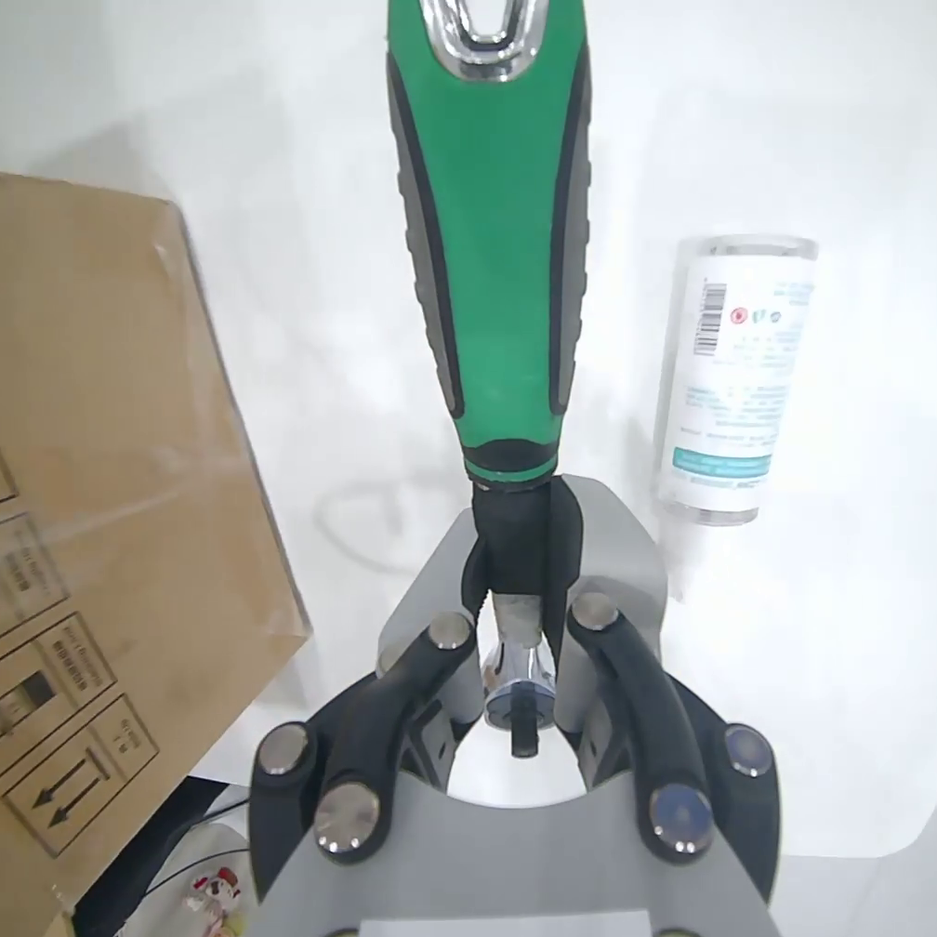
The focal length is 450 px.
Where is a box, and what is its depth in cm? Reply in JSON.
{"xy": [95, 465], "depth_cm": 16.4}
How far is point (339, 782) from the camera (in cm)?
6.2
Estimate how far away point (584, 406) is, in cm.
19.2
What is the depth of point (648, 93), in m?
0.142
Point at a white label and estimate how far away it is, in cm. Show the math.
Position in the image: (736, 381)
Endpoints: (706, 508), (755, 255)
Size in the image = √((755 − 706)² + (508 − 255)²) = 258 px
True size ≈ 8.5 cm
Distance from the camera = focal length × true size ÷ size in the image = 450 × 8.5 ÷ 258 = 14.8 cm
